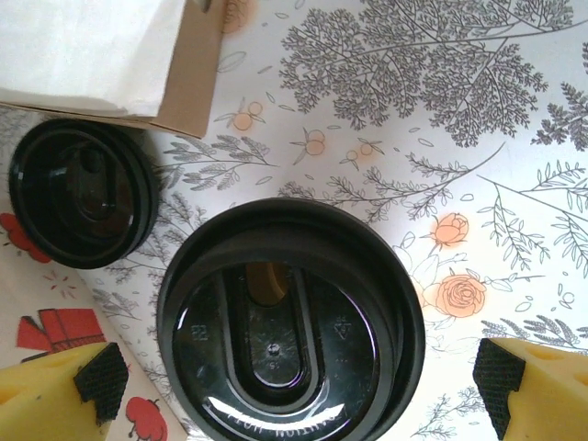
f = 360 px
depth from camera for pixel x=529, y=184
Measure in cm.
19.6 centimeters
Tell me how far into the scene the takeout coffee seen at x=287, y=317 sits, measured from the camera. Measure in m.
0.114 meters
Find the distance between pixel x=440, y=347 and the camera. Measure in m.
0.215 meters
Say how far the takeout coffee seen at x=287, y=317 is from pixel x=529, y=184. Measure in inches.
6.4 inches
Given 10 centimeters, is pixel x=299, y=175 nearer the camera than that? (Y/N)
N
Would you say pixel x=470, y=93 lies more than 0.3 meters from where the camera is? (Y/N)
N
